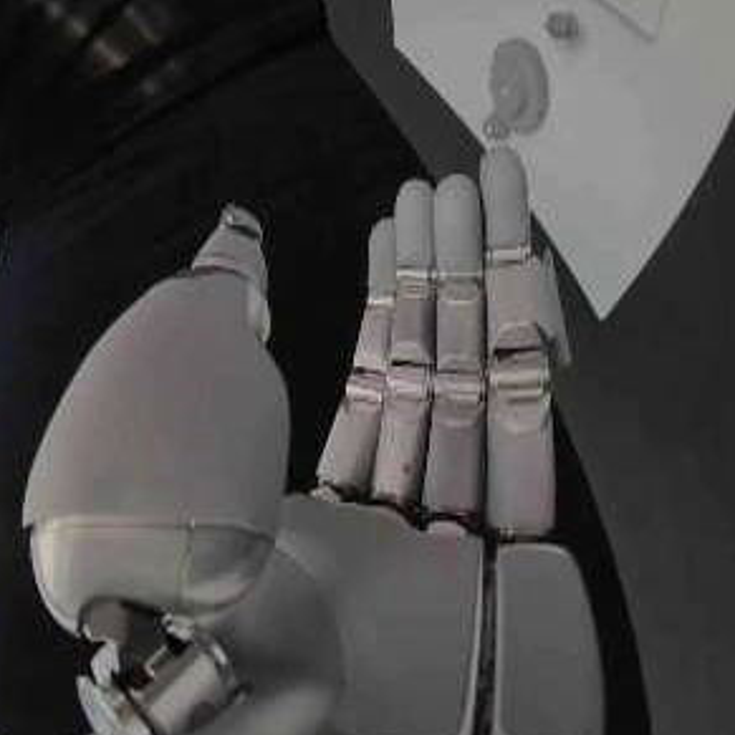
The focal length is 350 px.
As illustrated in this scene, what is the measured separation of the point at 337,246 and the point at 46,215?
136.8 cm

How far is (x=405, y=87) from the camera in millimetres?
315

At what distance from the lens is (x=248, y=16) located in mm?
910

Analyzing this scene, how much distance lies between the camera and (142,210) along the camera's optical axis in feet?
3.189

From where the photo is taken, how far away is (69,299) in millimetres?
923

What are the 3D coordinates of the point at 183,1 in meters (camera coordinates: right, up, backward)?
(-0.585, 0.983, -0.780)

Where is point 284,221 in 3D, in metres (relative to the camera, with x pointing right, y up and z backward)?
(-0.230, 0.329, -0.922)

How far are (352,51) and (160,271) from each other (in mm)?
785

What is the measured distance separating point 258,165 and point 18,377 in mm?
1121

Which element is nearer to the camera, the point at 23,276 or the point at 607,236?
the point at 607,236

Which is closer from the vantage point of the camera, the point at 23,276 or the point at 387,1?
the point at 387,1

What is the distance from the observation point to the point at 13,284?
986 millimetres

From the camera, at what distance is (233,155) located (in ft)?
3.243

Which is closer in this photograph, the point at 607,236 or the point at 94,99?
the point at 607,236

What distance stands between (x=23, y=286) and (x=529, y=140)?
172.3cm

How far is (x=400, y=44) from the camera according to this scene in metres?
0.289

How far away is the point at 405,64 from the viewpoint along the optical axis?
29.7cm

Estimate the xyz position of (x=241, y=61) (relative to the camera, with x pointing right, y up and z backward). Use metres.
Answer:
(-0.449, 0.920, -1.037)

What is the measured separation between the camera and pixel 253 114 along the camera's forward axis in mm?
1023

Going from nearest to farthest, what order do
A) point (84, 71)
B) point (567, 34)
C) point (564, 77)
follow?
point (567, 34) → point (564, 77) → point (84, 71)

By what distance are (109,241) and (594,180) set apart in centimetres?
132.4

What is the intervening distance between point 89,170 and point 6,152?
466mm

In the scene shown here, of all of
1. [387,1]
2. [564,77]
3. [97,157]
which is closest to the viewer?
[564,77]
